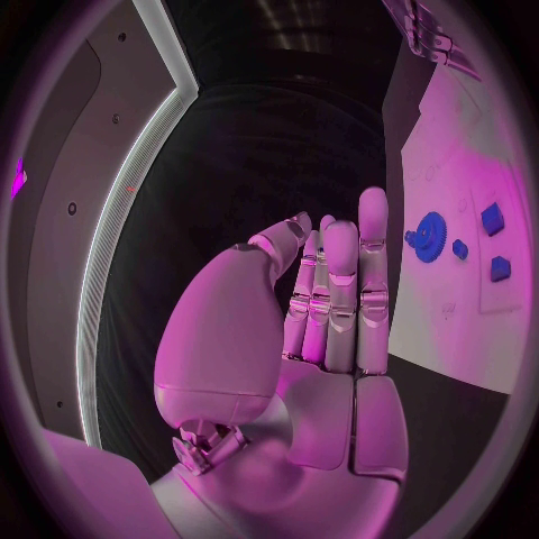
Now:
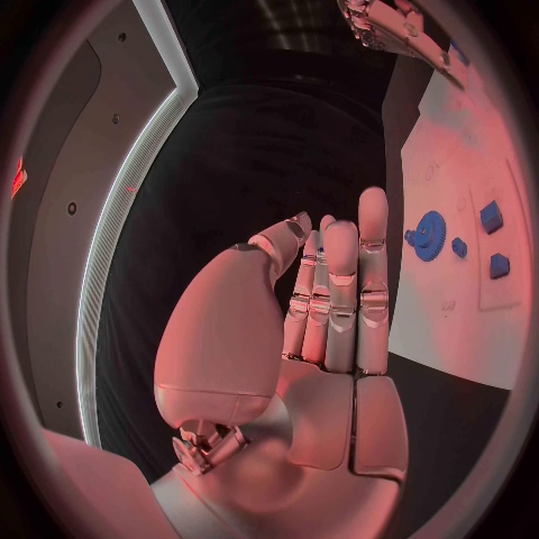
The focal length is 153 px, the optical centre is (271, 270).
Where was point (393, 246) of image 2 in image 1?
[393, 247]
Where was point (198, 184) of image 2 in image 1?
[197, 184]
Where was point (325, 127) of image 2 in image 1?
[325, 127]
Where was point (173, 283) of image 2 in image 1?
[173, 283]
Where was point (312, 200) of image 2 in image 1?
[312, 200]
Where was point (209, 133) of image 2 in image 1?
[209, 132]
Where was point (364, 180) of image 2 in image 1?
[364, 179]
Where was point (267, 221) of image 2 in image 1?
[267, 221]
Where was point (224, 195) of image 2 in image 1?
[223, 195]
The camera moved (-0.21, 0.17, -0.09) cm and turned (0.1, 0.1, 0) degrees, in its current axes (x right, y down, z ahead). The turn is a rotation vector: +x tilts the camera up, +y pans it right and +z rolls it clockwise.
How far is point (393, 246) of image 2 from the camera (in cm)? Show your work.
Same point in image 1: (393, 247)
Lens distortion: too large to triangulate
Depth ≈ 27.1 cm
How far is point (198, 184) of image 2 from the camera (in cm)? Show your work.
Same point in image 1: (197, 184)
Lens distortion: too large to triangulate
Depth ≈ 76.0 cm
